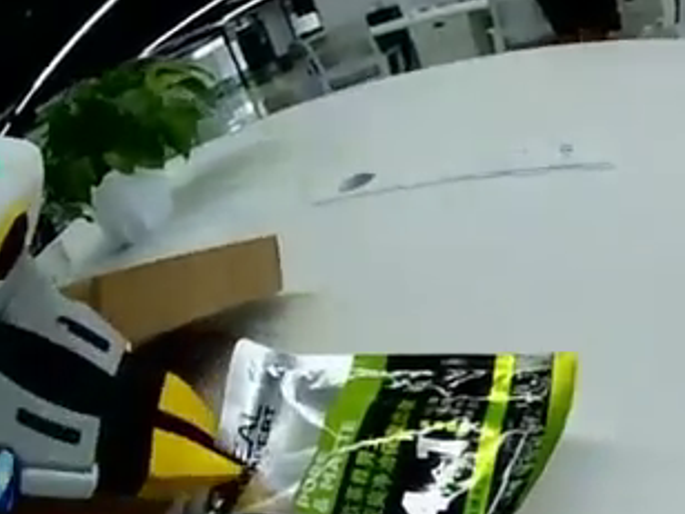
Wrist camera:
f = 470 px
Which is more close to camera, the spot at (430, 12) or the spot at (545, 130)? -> the spot at (545, 130)
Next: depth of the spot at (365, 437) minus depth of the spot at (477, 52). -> -2.58 m
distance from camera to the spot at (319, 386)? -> 0.19 m
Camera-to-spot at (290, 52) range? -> 5.35 m
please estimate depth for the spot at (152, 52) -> 5.75 m
